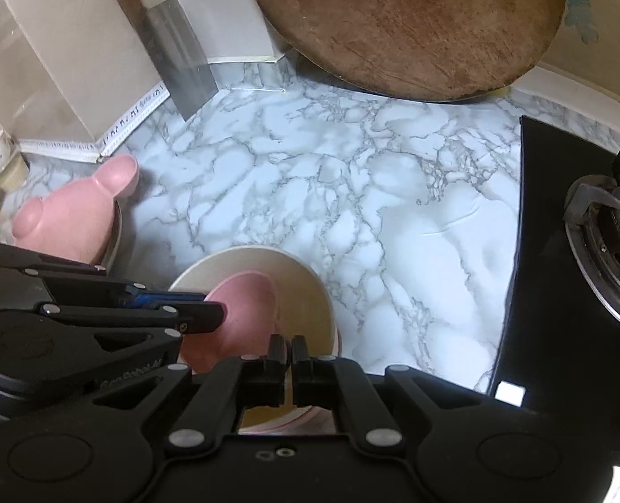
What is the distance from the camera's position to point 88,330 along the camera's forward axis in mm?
92

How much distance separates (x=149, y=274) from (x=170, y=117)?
0.893 feet

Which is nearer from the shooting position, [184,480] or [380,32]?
[184,480]

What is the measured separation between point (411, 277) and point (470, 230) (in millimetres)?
79

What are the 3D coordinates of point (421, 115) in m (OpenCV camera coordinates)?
(0.147, -0.178, 0.396)

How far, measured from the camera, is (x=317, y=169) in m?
0.365

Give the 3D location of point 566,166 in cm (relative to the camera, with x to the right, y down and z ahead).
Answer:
(31.8, -10.7, 31.2)

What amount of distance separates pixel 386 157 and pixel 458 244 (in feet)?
0.434

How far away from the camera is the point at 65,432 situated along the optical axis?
4.5cm

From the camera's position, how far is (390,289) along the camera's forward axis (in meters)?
0.275

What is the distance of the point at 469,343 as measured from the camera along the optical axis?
0.238 meters

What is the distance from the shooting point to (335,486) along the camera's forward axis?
4.4 centimetres

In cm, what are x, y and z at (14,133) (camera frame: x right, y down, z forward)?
(-64.3, -27.3, 48.6)

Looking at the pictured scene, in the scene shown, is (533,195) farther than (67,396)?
Yes

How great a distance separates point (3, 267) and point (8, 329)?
0.198 ft

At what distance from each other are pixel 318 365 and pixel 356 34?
0.401 metres

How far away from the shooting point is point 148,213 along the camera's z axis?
37.3 cm

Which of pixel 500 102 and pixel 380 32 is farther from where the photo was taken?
pixel 500 102

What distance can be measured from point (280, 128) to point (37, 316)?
0.385 m

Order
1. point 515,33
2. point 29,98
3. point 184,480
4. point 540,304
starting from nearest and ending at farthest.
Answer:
point 184,480 < point 540,304 < point 515,33 < point 29,98

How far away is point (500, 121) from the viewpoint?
1.228 ft

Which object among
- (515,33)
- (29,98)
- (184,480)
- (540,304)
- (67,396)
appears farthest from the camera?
(29,98)

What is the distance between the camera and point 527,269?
0.840ft
